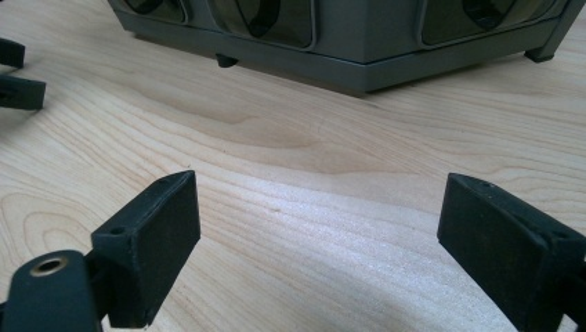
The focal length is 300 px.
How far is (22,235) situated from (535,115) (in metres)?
0.31

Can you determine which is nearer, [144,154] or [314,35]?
[314,35]

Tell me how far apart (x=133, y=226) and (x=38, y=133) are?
0.23 metres

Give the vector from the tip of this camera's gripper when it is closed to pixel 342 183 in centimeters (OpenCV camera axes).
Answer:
(1.8, 0.3, 5.3)

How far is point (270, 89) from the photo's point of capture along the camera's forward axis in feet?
0.73

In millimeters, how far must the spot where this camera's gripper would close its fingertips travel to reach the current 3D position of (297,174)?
60

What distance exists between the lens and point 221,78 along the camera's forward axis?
24.1 centimetres

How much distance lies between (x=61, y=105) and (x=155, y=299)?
24.9 centimetres

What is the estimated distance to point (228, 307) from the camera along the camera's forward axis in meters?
0.13

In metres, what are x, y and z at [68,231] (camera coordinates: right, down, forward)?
(-0.126, 0.037, 0.167)

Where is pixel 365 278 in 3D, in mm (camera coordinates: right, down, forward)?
(32, 50, 133)

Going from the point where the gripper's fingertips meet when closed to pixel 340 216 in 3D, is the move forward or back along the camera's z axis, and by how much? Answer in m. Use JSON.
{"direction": "forward", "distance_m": 0.041}

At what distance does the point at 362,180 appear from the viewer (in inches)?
6.49

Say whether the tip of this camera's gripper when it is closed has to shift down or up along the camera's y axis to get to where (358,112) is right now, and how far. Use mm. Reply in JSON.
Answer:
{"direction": "up", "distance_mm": 41}

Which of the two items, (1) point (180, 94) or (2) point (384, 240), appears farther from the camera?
(1) point (180, 94)

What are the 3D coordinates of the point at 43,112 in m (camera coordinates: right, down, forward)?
(-0.202, -0.043, 0.242)

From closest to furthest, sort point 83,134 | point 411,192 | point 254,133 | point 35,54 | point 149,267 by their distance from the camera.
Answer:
point 149,267
point 411,192
point 254,133
point 83,134
point 35,54

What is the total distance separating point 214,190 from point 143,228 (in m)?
0.11

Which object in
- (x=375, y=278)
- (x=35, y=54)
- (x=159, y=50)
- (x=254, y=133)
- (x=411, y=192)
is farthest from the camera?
(x=35, y=54)

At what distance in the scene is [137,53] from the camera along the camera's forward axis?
0.28 metres

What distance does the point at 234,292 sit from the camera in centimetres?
13.6

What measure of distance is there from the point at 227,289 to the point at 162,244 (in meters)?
0.07

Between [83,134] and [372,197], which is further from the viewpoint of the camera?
[83,134]

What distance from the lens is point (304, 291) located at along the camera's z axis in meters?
0.13

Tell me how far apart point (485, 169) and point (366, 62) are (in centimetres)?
8.9

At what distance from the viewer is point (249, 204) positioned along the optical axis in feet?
0.54

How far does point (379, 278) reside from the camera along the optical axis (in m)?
0.13
